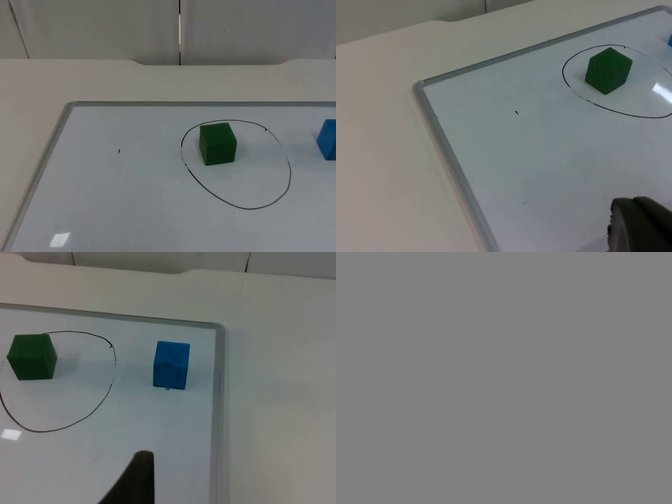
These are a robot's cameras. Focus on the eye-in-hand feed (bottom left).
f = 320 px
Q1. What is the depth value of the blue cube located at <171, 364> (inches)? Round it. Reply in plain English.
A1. Its depth is about 18 inches.

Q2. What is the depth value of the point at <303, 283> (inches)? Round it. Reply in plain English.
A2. Its depth is about 27 inches.

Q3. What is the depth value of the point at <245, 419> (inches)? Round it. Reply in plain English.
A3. Its depth is about 18 inches.

